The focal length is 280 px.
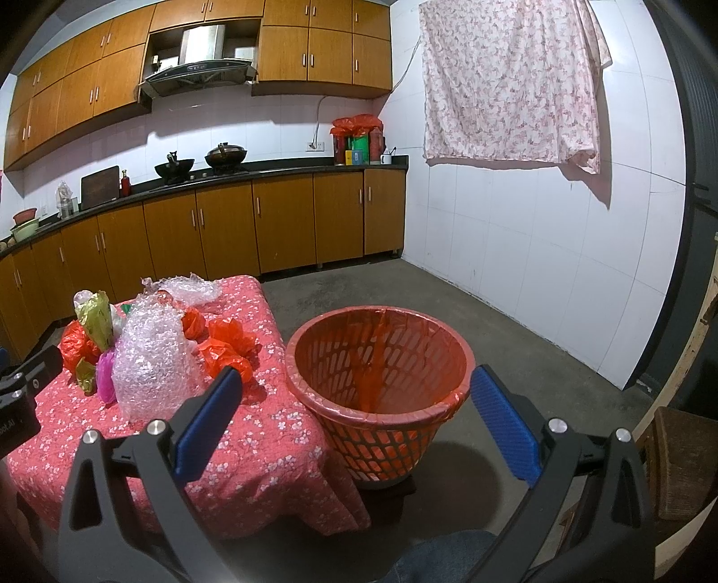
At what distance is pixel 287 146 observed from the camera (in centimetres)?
206.2

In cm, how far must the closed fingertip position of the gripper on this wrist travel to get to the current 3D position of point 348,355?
41.4

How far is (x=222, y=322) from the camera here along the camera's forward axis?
0.346 metres

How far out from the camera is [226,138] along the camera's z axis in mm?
1805

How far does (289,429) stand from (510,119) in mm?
1541

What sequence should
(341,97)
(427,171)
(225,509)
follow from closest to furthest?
(225,509) < (427,171) < (341,97)

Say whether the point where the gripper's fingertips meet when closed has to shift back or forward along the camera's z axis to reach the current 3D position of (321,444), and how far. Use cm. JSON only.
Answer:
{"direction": "forward", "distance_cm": 13.4}

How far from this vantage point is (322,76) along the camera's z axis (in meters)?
1.604

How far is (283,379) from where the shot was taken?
342 millimetres

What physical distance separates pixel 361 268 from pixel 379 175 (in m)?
0.732

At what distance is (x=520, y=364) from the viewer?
104.9 cm

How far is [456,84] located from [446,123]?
0.946 ft

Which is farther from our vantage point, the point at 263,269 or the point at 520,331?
the point at 263,269

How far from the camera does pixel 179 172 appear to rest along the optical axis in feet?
4.928

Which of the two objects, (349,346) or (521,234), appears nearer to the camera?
(349,346)

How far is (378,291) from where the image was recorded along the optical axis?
175.1cm

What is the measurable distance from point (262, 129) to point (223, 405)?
2.416 m

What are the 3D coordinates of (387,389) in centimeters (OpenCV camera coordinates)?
(6.4, 20.1, 55.2)

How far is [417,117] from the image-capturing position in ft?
5.623

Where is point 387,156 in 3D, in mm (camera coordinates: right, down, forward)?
(251, -1129, 2070)

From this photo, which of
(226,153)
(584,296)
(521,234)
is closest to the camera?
(584,296)

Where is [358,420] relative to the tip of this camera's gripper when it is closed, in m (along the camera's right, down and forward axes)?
(0.000, 0.102, 0.148)

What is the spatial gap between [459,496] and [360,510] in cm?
40.9

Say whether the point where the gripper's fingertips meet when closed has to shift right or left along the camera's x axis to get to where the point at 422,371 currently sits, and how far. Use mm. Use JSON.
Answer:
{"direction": "right", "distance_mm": 122}

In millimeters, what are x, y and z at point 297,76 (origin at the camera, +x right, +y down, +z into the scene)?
(-444, -1598, 1532)

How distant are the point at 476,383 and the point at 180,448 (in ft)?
0.369

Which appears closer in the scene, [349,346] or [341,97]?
[349,346]
